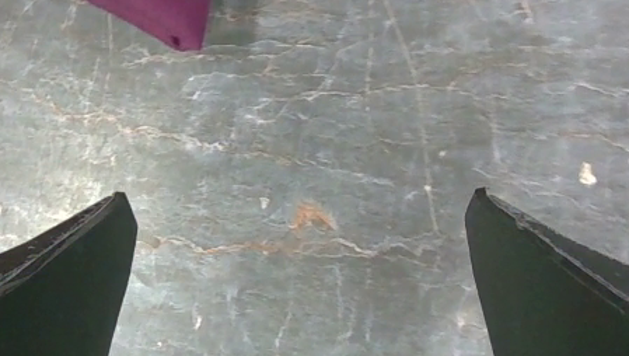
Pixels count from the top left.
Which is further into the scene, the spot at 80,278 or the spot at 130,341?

The spot at 130,341, I'd say.

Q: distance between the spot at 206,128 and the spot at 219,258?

Around 2.3 inches.

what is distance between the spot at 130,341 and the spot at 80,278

~6.8 inches

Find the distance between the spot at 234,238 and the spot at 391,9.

Somewhere around 5.0 inches.

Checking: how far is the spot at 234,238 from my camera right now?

Depth: 10.8 inches.

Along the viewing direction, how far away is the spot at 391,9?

Maybe 10.9 inches.

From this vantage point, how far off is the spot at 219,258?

I'd estimate 10.8 inches.

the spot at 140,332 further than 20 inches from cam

No.

